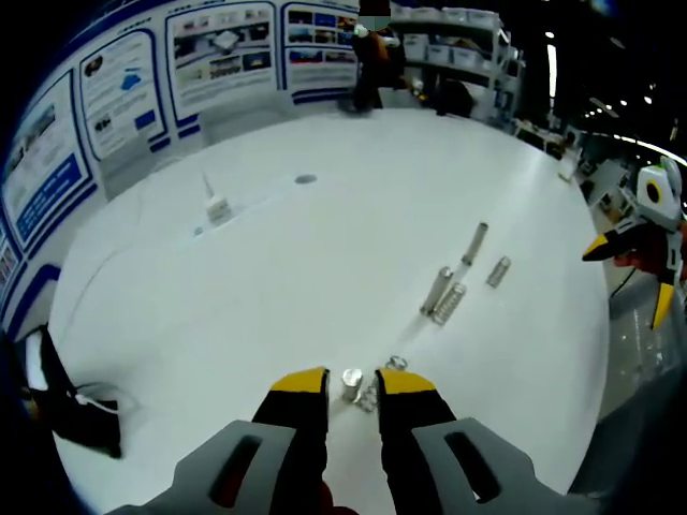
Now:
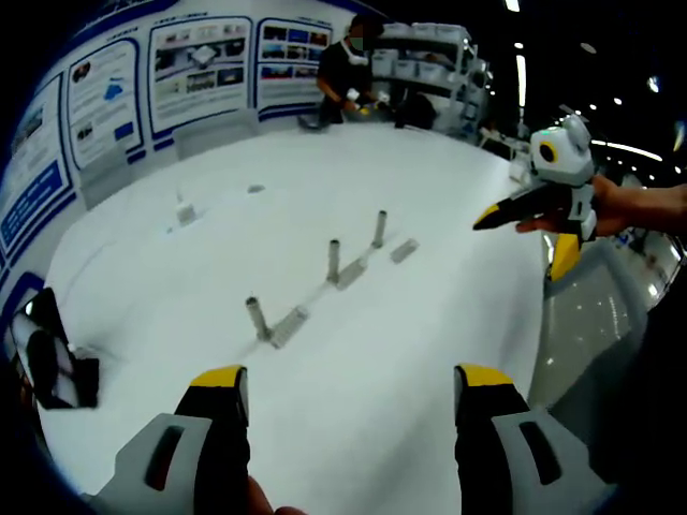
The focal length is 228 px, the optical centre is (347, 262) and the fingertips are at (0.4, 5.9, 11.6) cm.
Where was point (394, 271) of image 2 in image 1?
[493, 299]
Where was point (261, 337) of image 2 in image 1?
[346, 398]
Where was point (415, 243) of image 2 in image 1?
[508, 260]
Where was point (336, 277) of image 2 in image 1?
[433, 308]
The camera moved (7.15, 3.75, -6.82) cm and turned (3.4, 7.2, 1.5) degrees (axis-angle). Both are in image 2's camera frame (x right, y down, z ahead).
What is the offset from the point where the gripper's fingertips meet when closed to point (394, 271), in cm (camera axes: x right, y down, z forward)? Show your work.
Match in image 1: (493, 299)
Lens distortion: too large to triangulate
Estimated depth ~ 30.2 cm
Right of the camera ~ 6.4 cm
Down from the camera ~ 1.2 cm
From the fingertips = (right, down, depth) - fingertips = (6.4, 1.2, 30.2) - (0.4, 5.9, 11.6) = (6.0, -4.7, 18.6) cm
Between the fingers? no
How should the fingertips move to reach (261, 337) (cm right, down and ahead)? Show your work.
Match in image 1: (346, 398)
Lens distortion: too large to triangulate
Estimated depth ~ 21.2 cm
Right of the camera ~ -8.7 cm
Down from the camera ~ 7.6 cm
From the fingertips = (right, down, depth) - fingertips = (-8.7, 7.6, 21.2) - (0.4, 5.9, 11.6) = (-9.1, 1.7, 9.6) cm
Between the fingers? no
